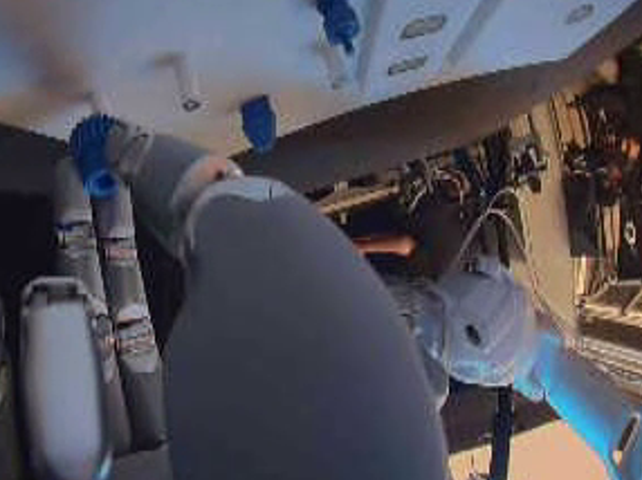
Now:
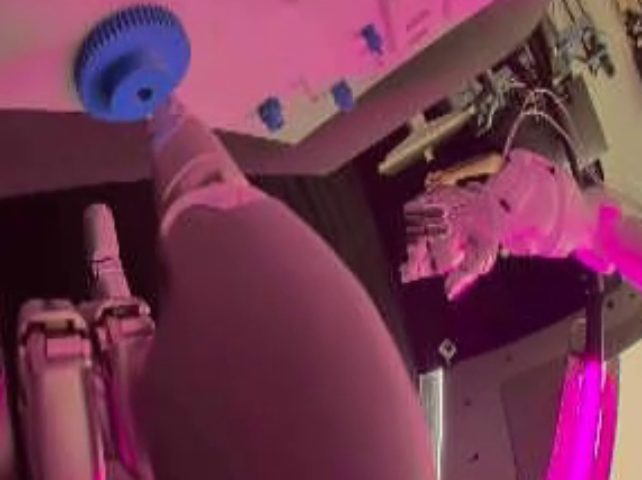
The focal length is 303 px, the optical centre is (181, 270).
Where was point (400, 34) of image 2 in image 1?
[385, 40]
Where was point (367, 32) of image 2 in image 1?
[331, 1]
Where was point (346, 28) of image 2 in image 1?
out of view
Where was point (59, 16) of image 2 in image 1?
out of view
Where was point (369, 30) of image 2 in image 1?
out of view
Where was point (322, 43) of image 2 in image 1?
out of view
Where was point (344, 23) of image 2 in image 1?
out of view
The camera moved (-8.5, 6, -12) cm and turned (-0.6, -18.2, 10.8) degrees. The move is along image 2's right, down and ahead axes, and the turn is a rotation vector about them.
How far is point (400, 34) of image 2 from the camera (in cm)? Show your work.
Match in image 1: (385, 40)
Lens distortion: too large to triangulate
Depth ≈ 19.5 cm
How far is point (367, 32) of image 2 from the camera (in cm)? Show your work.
Match in image 1: (331, 1)
Lens distortion: too large to triangulate
Depth ≈ 18.8 cm
